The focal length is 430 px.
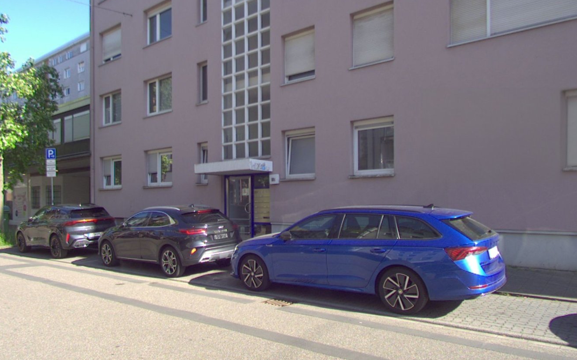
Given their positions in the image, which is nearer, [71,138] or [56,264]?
[56,264]

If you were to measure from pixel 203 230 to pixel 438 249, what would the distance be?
16.1ft

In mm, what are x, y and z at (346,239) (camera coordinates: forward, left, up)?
(6645, -854, -876)

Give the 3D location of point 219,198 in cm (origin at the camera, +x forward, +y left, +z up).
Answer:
(1433, 232, -59)

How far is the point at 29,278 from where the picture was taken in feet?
28.8

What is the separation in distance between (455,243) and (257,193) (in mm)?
8281

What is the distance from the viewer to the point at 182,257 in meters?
8.88

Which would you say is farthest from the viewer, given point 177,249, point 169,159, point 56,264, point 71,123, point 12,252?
point 71,123

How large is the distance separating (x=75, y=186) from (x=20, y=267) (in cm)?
1842

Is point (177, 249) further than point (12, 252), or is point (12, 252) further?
point (12, 252)

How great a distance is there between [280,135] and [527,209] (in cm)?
652

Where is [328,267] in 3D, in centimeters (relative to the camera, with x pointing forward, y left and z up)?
(678, -60, -132)

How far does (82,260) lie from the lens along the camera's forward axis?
12.0 metres

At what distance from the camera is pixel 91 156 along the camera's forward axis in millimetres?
19017

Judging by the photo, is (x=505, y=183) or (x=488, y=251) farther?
(x=505, y=183)

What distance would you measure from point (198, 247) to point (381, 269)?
13.7ft

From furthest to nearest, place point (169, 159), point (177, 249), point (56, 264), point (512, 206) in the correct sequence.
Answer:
1. point (169, 159)
2. point (56, 264)
3. point (512, 206)
4. point (177, 249)

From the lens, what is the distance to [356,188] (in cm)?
1145

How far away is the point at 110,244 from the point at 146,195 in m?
6.25

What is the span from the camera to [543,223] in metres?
9.07

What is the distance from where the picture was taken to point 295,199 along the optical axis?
12529mm

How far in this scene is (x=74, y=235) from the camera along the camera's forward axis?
12.1 m

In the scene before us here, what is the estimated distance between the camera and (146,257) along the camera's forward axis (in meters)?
9.57
